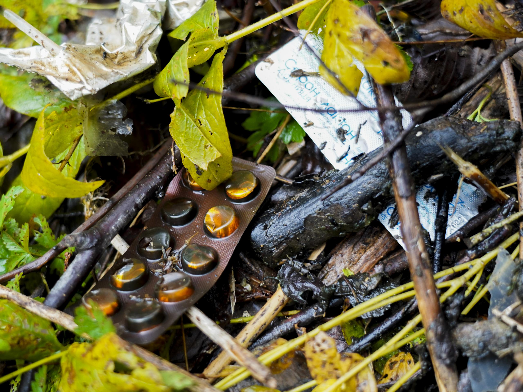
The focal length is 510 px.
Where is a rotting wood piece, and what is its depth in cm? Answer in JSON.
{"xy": [373, 186], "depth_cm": 19.2}
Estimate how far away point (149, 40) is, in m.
0.227
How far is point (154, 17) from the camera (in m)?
0.229
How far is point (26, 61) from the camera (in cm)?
21.5
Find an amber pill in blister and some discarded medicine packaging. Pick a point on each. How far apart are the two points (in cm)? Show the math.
Amber pill in blister: at (174, 287), depth: about 19.0 cm
Discarded medicine packaging: at (178, 251), depth: about 20.6 cm
Difference in the image plane: about 1.2 cm
Depth difference = 20.6 - 19.0 = 1.6 cm
Distance = sqrt(difference in the image plane^2 + depth difference^2) = sqrt(1.2^2 + 1.6^2) = 2.0 cm
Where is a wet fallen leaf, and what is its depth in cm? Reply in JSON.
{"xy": [204, 130], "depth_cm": 19.9}
